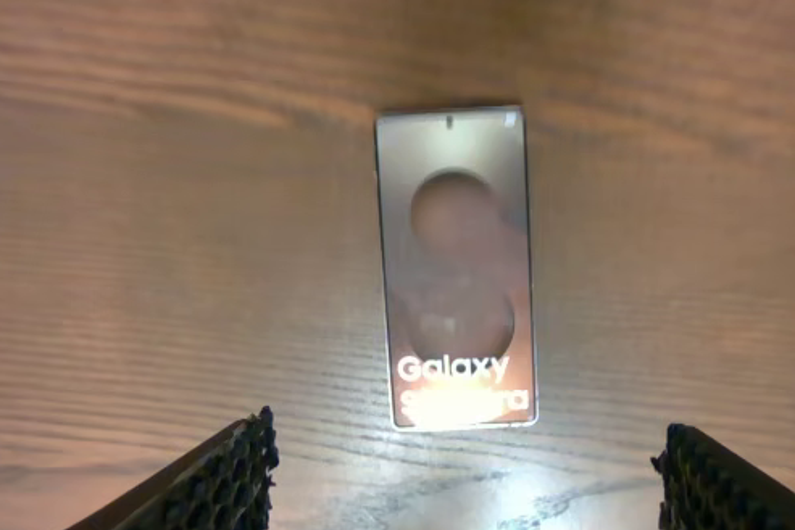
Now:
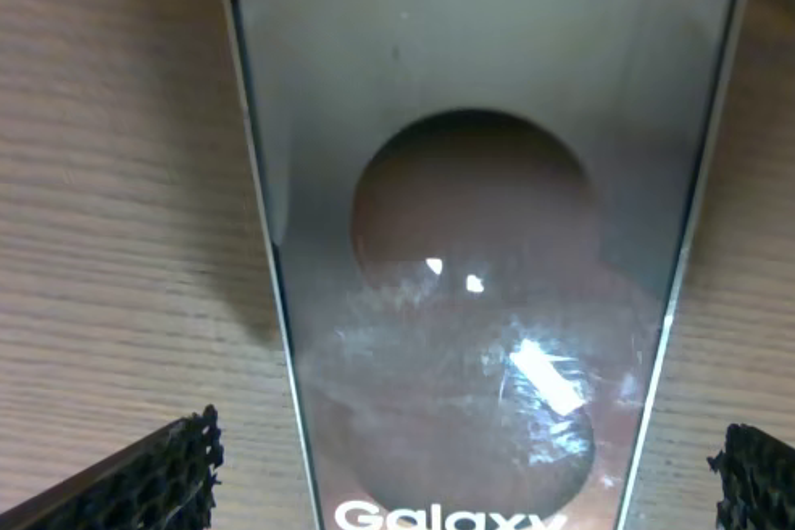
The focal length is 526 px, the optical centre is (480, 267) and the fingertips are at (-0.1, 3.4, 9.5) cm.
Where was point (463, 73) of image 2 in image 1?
[446, 159]
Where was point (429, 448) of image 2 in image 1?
[442, 322]
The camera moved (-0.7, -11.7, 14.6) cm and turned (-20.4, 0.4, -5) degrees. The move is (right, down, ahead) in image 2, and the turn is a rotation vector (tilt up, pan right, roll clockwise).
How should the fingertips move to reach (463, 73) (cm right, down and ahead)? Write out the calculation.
In image 1: (446, 159)
Lens distortion: small
Corrected for the turn = (446, 159) rotated by (20.4, -0.4, 5) degrees = (457, -65)
Disparity in y = -65 − 73 = -138 px
Pixels from centre = -65 − 267 = -332 px
Depth = (focal length × move down − pixels from centre × move ahead) / disparity = (526 × (-11.7) − (-332) × 14.6) / (-138) = (-6154.2 − (-4847.2)) / (-138) = -1307 / (-138) = 9.5 cm
Right of the camera = (x − centre x) × depth / focal length = (463 − 480) × 9.5 / 526 = -0.3 cm
Down from the camera = (y − centre y) × depth / focal length = (73 − 267) × 9.5 / 526 = -3.5 cm
From the fingertips = (right, down, depth) − fingertips = (-0.3, -3.5, 9.5) − (-0.1, 3.4, 9.5) = (-0.2, -6.9, 0.0) cm
Between the fingers? no
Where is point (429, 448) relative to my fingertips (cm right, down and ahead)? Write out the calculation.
In image 1: (442, 322)
Lens distortion: small
Corrected for the turn = (442, 322) rotated by (20.4, -0.4, 5) degrees = (441, 128)
Disparity in y = 128 − 448 = -320 px
Pixels from centre = 128 − 267 = -139 px
Depth = (focal length × move down − pixels from centre × move ahead) / disparity = (526 × (-11.7) − (-139) × 14.6) / (-320) = (-6154.2 − (-2029.4)) / (-320) = -4124.8 / (-320) = 12.9 cm
Right of the camera = (x − centre x) × depth / focal length = (429 − 480) × 12.9 / 526 = -1.3 cm
Down from the camera = (y − centre y) × depth / focal length = (448 − 267) × 12.9 / 526 = 4.4 cm
From the fingertips = (right, down, depth) − fingertips = (-1.3, 4.4, 12.9) − (-0.1, 3.4, 9.5) = (-1.2, 1.0, 3.4) cm
Between the fingers? no
